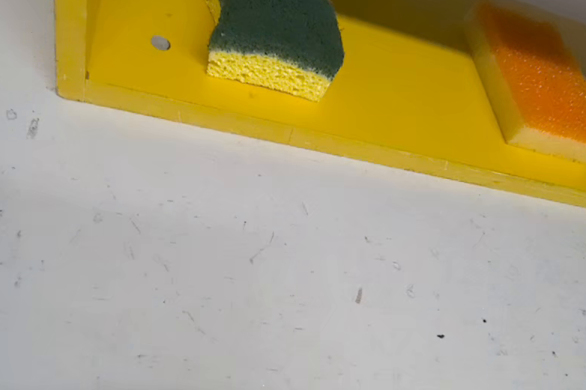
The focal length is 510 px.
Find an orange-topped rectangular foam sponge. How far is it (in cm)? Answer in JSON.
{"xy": [539, 92], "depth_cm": 31.5}
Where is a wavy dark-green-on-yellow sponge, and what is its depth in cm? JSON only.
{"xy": [274, 45], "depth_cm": 24.5}
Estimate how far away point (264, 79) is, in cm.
25.6
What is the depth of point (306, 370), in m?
0.203
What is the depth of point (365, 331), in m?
0.222
